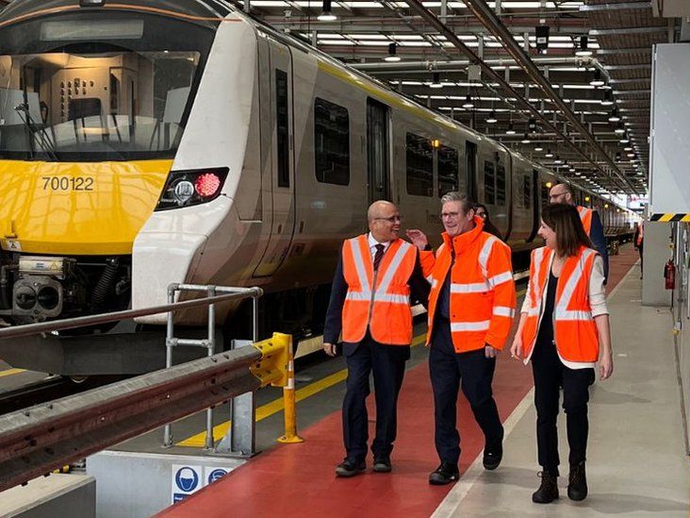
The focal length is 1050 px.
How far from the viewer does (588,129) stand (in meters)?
36.5

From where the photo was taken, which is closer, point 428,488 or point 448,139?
point 428,488

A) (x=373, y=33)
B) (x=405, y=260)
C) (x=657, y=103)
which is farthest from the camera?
(x=373, y=33)

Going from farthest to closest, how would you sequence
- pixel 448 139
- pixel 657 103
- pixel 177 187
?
pixel 448 139
pixel 177 187
pixel 657 103

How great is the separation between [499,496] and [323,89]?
5.59 meters

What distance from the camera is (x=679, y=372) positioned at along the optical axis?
35.2 ft

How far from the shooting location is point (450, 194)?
21.4 feet

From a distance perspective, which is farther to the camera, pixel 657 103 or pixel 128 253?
pixel 128 253

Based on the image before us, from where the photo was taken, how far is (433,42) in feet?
71.4

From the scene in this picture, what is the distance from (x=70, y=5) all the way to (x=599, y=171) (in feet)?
161

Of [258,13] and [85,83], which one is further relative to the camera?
[258,13]

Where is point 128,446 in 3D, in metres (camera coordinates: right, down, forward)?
(-1.48, 1.29, 7.25)

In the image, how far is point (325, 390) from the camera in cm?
985

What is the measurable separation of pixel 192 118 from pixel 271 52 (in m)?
1.08

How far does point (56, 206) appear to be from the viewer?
864cm

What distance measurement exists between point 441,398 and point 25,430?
8.72ft

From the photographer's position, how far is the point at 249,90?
8763 mm

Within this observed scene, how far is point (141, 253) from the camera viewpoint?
27.2 feet

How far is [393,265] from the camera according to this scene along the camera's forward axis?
670cm

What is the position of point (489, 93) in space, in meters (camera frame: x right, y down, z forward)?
(4.39, -5.00, 31.80)

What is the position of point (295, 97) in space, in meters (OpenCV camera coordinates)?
(-0.46, -1.49, 9.77)

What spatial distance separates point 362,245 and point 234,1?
1341 cm

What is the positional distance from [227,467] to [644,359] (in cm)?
632
